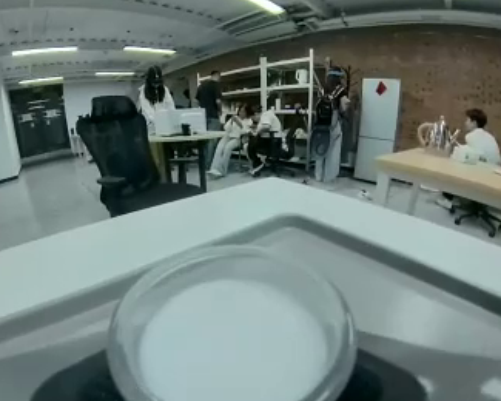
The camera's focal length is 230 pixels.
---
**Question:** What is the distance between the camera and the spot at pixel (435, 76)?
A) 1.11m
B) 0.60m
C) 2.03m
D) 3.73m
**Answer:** C)

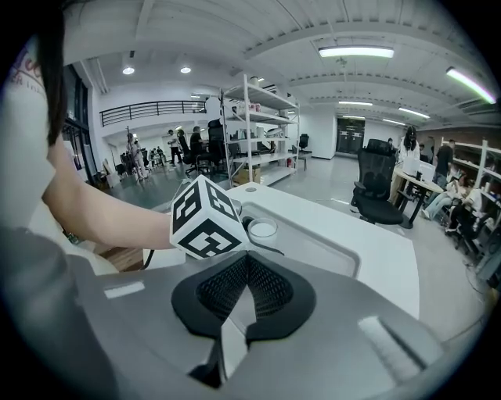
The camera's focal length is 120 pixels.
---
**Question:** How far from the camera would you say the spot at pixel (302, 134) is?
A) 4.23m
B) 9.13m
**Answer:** A)

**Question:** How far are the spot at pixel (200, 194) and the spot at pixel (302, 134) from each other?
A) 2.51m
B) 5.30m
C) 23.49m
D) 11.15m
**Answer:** B)

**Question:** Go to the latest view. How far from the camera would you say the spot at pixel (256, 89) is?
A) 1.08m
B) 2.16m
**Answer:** A)

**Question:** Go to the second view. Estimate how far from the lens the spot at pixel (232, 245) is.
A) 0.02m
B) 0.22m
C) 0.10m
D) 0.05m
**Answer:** C)

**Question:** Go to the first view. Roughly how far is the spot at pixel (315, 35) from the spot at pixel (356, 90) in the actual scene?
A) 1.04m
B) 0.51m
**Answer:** A)

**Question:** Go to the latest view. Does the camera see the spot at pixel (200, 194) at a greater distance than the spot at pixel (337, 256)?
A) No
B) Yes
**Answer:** A)

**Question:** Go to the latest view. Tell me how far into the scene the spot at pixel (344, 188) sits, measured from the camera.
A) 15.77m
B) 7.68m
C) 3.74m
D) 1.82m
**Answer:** D)

